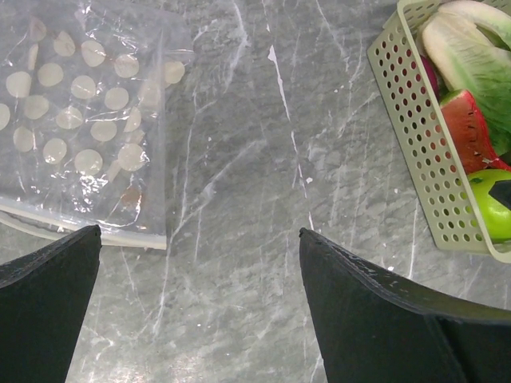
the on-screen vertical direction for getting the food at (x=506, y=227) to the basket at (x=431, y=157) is up
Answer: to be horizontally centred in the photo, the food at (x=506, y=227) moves left.
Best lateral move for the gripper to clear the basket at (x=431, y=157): left.
